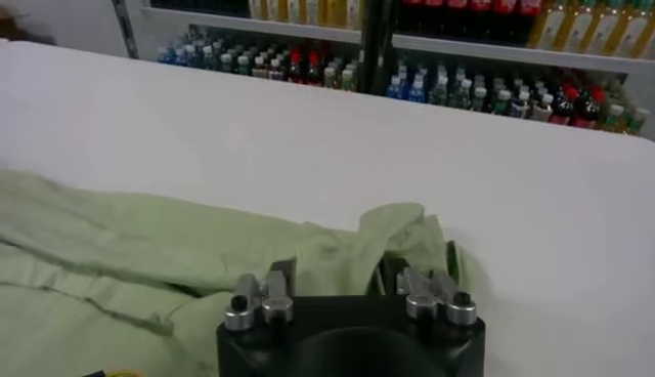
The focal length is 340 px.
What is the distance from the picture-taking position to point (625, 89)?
1.30 m

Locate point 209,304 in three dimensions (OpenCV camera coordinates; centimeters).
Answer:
(-8.9, 8.1, 24.6)

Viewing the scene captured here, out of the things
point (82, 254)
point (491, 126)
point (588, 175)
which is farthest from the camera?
point (491, 126)

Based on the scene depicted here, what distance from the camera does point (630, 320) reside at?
0.27 metres

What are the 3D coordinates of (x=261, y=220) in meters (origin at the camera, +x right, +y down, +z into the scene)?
(-0.068, 0.027, 0.331)

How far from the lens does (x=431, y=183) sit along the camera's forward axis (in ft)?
1.29

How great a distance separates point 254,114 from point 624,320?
0.47m

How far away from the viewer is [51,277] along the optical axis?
0.897 ft

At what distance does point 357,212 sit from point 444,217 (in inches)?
3.58

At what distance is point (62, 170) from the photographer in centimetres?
38.5

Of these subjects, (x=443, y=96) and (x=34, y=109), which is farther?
(x=443, y=96)

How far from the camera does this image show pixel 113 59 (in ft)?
2.10

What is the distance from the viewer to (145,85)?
0.56m

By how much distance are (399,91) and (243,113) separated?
34.91 inches

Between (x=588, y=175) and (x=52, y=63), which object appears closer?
(x=588, y=175)

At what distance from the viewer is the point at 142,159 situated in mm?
408

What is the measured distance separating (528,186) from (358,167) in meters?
0.20

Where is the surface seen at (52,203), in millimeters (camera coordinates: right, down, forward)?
(-279, 11, 336)

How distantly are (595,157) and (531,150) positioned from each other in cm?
8.2

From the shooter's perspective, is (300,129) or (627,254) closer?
(627,254)

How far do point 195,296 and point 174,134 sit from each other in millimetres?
259

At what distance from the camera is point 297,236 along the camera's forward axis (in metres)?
0.31

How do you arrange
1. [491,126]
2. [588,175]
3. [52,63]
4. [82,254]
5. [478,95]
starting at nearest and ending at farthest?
1. [82,254]
2. [588,175]
3. [491,126]
4. [52,63]
5. [478,95]
